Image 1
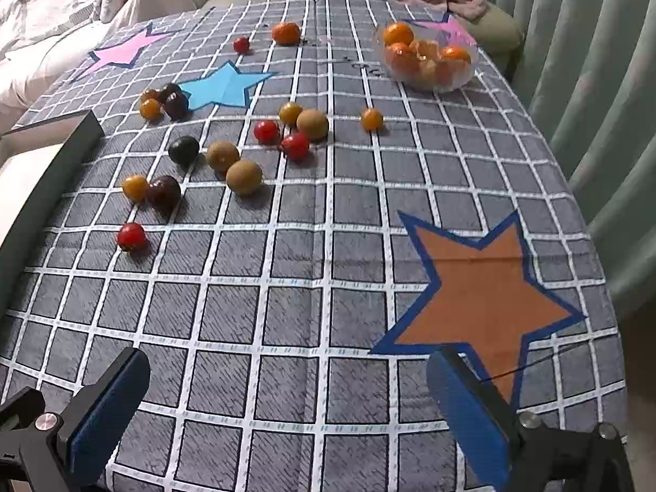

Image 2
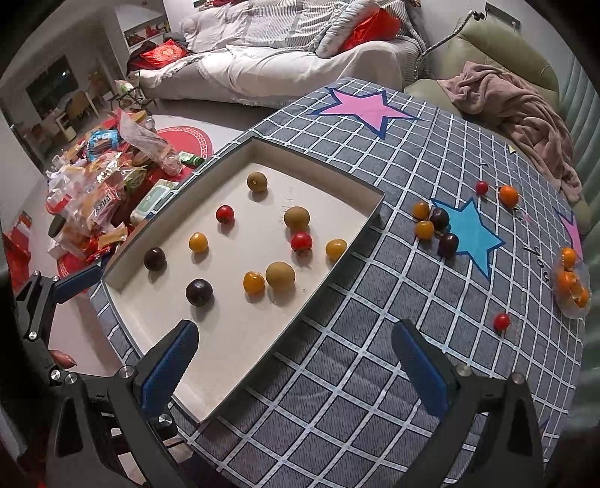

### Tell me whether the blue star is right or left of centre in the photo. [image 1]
Left

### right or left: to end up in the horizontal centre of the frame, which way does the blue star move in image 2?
Left

